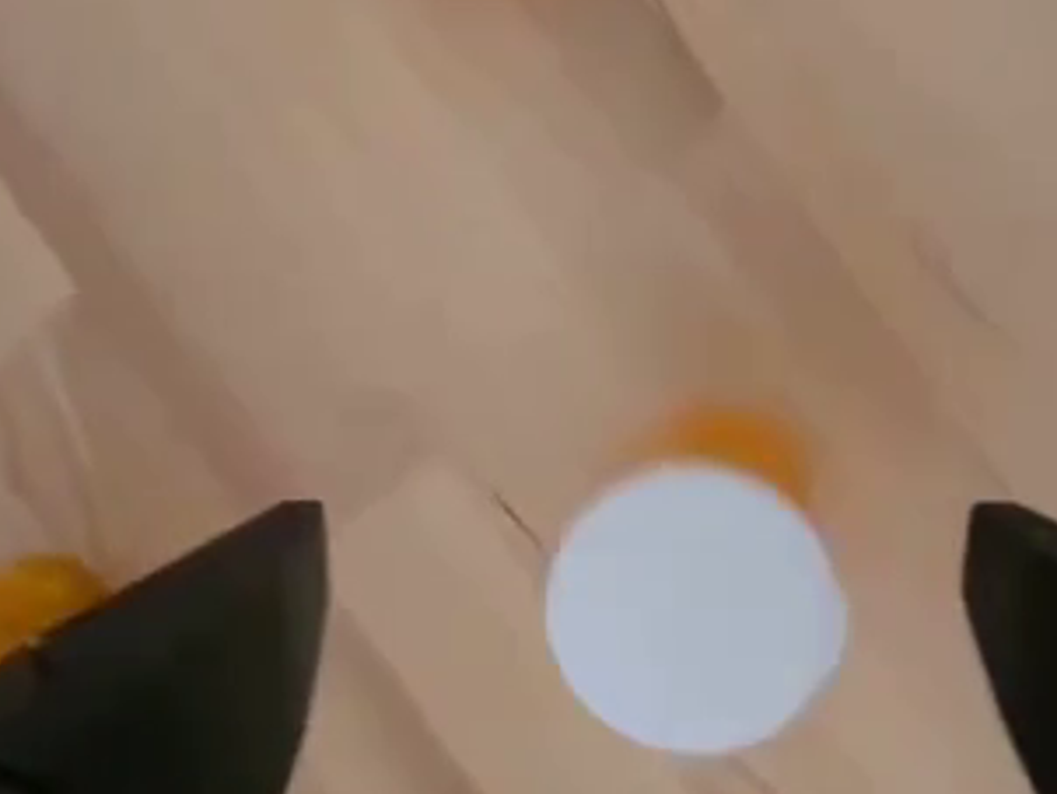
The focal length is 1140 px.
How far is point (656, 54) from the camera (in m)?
0.23
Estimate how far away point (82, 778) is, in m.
0.06
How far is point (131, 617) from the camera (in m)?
0.08
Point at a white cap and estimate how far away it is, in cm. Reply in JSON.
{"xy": [694, 606], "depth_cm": 17.0}
